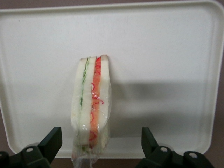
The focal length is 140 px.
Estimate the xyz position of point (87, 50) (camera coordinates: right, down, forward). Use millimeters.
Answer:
(-44, -60, 228)

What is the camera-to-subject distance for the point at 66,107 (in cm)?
25.1

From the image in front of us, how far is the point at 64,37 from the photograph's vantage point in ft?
0.741

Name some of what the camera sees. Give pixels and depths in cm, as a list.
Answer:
- tray (168, 45): 22.2 cm
- sandwich (90, 108): 16.5 cm

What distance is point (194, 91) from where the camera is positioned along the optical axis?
0.235 meters

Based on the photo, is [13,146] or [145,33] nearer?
[145,33]

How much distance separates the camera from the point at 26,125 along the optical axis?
26.2 centimetres

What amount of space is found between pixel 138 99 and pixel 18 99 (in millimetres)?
224

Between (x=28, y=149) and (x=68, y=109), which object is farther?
(x=68, y=109)

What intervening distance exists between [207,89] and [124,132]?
0.540ft

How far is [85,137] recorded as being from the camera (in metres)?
0.154

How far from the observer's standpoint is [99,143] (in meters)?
0.159

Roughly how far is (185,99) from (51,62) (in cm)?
24.4

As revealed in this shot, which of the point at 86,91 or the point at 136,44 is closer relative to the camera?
the point at 86,91

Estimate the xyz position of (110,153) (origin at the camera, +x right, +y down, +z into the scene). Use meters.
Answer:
(-0.006, 0.132, 0.266)

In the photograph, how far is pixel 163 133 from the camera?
0.253m

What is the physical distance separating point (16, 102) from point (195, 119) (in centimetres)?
33.2

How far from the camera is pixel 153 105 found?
24.3 cm
